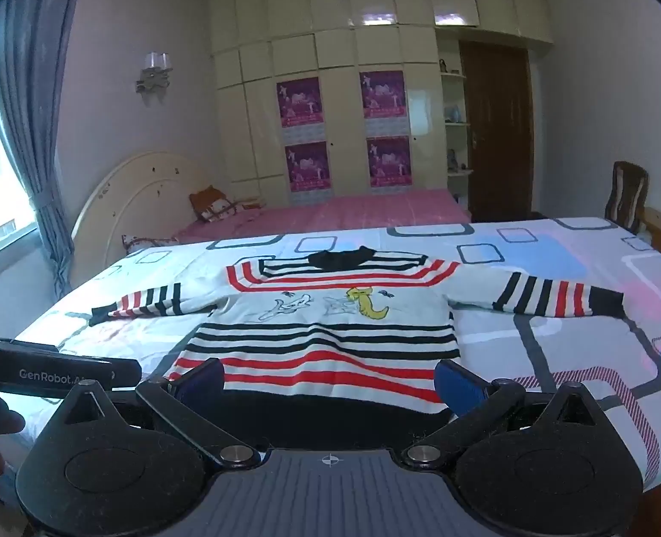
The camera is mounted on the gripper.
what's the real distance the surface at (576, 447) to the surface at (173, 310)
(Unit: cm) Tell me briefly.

Measured in 3D, the distance from the surface at (576, 447) to the surface at (173, 310) is 65.7 centimeters.

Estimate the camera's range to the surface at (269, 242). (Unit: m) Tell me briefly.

The camera sees the surface at (269, 242) at a depth of 0.926 meters.

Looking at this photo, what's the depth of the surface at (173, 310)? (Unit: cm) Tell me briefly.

The estimated depth of the surface at (173, 310) from the camera is 58.6 centimeters.

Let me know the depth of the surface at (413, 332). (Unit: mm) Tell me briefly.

The surface at (413, 332) appears at a camera distance of 456 millimeters.

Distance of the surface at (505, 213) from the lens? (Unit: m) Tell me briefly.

The depth of the surface at (505, 213) is 3.132 meters.

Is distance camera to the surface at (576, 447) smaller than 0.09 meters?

yes

